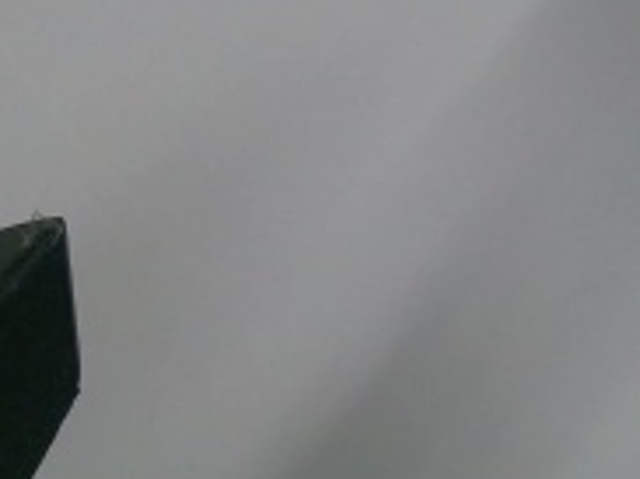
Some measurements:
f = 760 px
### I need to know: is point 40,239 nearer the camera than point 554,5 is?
yes

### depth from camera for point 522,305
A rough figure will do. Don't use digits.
seventeen centimetres

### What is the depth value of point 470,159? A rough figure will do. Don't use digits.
nineteen centimetres

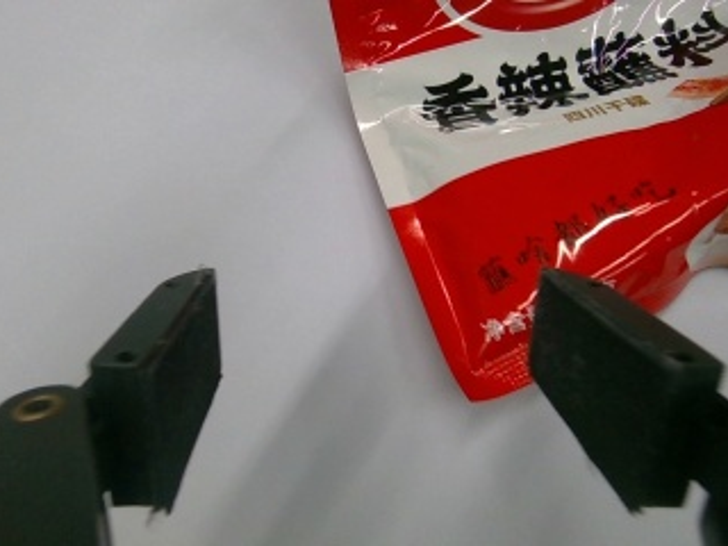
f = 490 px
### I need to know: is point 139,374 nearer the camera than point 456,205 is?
yes

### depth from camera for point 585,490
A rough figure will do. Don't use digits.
thirteen centimetres

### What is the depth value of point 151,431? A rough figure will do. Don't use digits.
seven centimetres

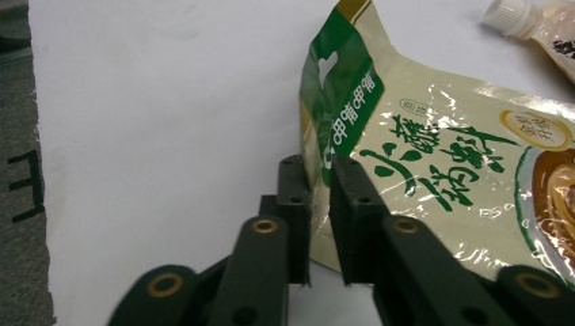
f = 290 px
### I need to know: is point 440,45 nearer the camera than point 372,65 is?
no

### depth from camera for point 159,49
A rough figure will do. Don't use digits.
sixteen centimetres

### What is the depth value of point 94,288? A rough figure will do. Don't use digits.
ten centimetres

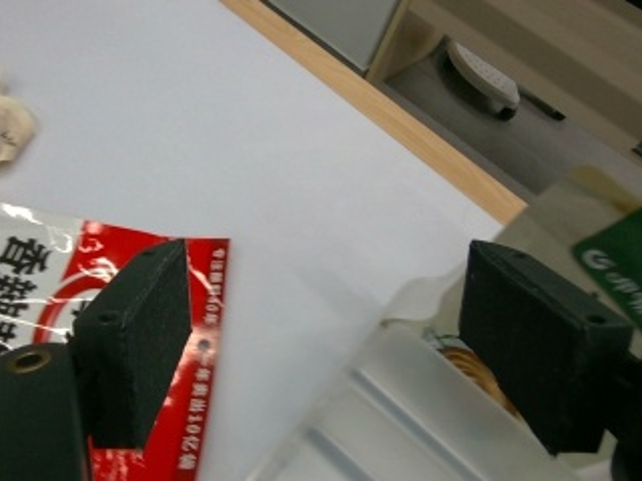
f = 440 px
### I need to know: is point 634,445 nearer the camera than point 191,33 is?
yes

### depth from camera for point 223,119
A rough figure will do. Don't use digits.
thirty-nine centimetres

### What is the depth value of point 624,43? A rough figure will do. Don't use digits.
one hundred fourteen centimetres

